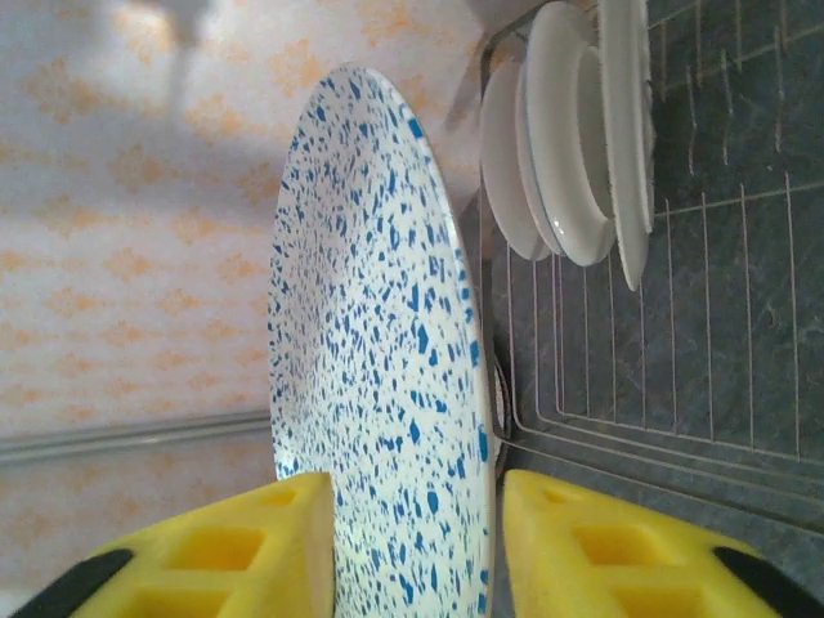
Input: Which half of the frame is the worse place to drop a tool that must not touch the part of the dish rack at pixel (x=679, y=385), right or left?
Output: Right.
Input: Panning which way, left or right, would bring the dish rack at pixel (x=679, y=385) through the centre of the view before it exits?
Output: Right.
